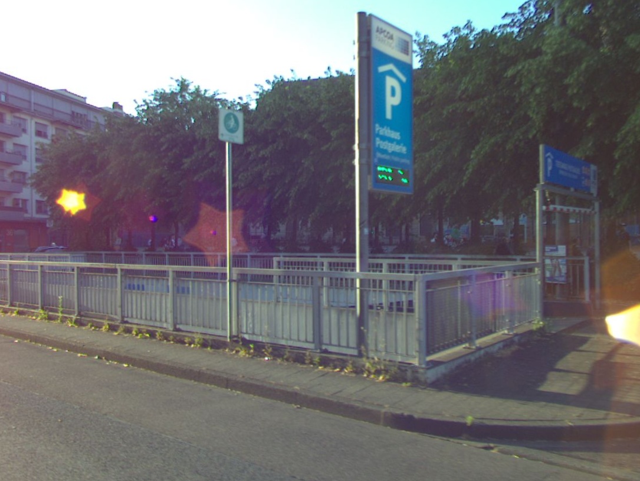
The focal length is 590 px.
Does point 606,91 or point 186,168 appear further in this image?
point 186,168

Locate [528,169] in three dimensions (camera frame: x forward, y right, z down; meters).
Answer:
(14.80, 5.06, -1.69)

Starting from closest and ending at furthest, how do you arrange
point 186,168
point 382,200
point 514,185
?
point 514,185, point 382,200, point 186,168

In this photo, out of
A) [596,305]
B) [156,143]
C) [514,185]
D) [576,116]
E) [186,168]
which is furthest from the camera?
[156,143]

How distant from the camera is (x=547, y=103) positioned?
1350cm

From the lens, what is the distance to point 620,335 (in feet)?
32.1

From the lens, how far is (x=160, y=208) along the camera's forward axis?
25.7 m

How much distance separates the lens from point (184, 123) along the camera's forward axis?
25.6 meters

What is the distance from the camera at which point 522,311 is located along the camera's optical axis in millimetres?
8568

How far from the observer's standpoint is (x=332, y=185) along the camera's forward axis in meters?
20.5

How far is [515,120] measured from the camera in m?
14.9

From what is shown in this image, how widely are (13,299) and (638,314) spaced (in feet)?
41.1

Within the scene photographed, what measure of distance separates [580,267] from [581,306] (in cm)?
229

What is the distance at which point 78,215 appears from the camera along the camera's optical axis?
27137 millimetres

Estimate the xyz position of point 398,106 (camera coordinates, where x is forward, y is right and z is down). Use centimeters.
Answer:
(742, 96, -162)

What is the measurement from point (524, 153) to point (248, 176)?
10.2m

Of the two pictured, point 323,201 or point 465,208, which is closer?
point 465,208

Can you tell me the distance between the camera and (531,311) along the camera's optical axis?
29.0 feet

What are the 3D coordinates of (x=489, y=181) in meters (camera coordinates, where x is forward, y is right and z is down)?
(15.48, 4.30, -1.47)

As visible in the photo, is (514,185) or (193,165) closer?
(514,185)

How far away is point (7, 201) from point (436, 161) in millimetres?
54527

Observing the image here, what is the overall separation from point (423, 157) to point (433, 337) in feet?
27.5

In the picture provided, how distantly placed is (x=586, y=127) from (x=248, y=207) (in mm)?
13610
